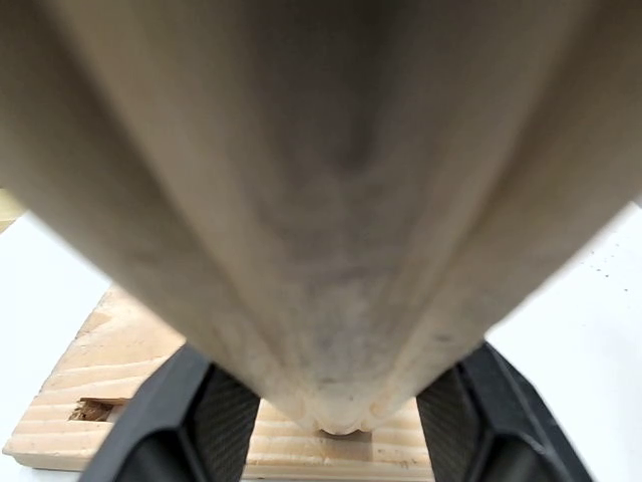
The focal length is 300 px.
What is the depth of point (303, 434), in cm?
12.2
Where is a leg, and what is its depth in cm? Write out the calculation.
Position in the image: (321, 202)
Edges: (38, 216), (613, 216)
Span in pixels = 613 - 38 = 575 px
Real span ≈ 6.8 cm
Depth = focal length * real span / span in pixels = 300 * 6.8 / 575 = 3.5 cm
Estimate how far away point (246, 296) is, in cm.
4.7
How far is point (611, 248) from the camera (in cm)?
24.8
